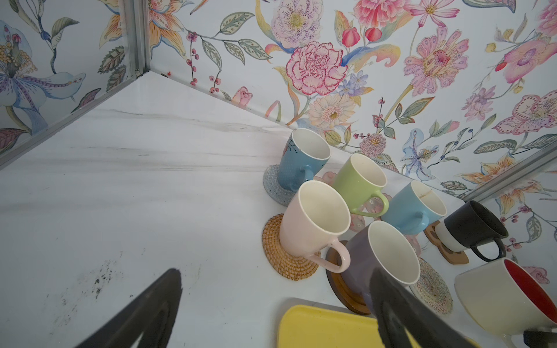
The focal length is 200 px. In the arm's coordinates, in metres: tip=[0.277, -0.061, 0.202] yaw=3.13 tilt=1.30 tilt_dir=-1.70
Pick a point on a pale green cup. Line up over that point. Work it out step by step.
Pale green cup: pixel (360, 180)
Going straight down, the gripper lands at: (211, 343)
Error right in the image ≈ 0.211 m
Error up in the image ≈ 0.215 m
Image right, in the arm's axes = (cos(yaw), sin(yaw)) = (cos(3.13), sin(3.13)) = (-1.000, 0.012)
Image up, in the arm's axes = (-sin(yaw), cos(yaw)) = (-0.012, -1.000)
Move = error right · image right + error up · image up = 0.211 · (-1.000, 0.012) + 0.215 · (-0.012, -1.000) = (-0.214, -0.212) m
Target = tip + move = (0.277, -0.061) + (-0.214, -0.212) = (0.063, -0.273) m
Distance to move = √((-0.214)² + (-0.212)²) = 0.301 m
Lined up to begin with (within 0.02 m)? 0.301 ≥ 0.02, so no
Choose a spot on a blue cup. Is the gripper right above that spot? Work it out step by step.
Blue cup: pixel (312, 145)
Going straight down, the gripper lands at: (211, 343)
Error right in the image ≈ 0.120 m
Error up in the image ≈ 0.276 m
Image right, in the arm's axes = (cos(yaw), sin(yaw)) = (cos(3.13), sin(3.13)) = (-1.000, 0.012)
Image up, in the arm's axes = (-sin(yaw), cos(yaw)) = (-0.012, -1.000)
Move = error right · image right + error up · image up = 0.120 · (-1.000, 0.012) + 0.276 · (-0.012, -1.000) = (-0.123, -0.275) m
Target = tip + move = (0.277, -0.061) + (-0.123, -0.275) = (0.154, -0.336) m
Distance to move = √((-0.123)² + (-0.275)²) = 0.301 m
Lined up (within 0.02 m)? 0.301 ≥ 0.02, so no
